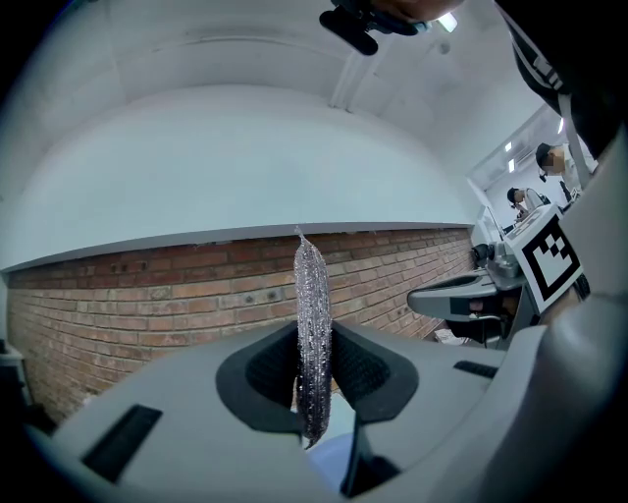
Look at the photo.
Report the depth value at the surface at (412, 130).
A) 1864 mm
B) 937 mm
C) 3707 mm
A) 1864 mm
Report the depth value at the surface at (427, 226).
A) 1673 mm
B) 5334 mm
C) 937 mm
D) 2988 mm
C) 937 mm
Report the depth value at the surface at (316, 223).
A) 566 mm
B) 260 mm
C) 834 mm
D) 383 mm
A) 566 mm
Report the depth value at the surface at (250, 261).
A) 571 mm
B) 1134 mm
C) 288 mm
A) 571 mm
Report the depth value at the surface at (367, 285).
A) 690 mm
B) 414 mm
A) 690 mm
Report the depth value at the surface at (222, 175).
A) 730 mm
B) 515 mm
B) 515 mm
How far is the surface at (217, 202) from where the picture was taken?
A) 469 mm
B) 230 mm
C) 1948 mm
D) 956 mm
A) 469 mm
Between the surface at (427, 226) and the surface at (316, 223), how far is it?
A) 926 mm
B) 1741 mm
A) 926 mm
